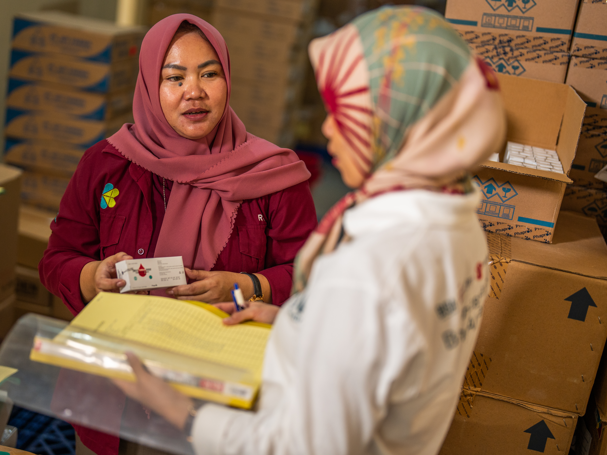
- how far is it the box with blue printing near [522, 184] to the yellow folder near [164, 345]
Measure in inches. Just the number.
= 34.2
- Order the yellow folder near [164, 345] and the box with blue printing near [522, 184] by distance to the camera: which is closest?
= yellow folder
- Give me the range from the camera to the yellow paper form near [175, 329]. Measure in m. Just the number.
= 1.191
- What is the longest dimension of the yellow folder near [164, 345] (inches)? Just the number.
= 12.5
